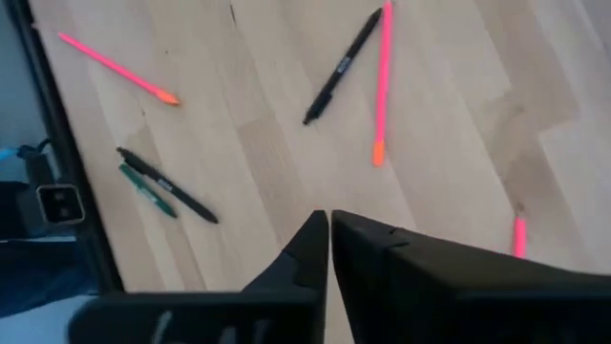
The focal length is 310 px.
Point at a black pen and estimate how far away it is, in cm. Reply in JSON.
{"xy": [135, 161], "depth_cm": 34.9}
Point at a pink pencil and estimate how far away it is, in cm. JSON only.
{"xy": [380, 153], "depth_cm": 31.8}
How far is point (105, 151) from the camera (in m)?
0.361
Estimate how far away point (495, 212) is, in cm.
30.5
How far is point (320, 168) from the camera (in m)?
0.329
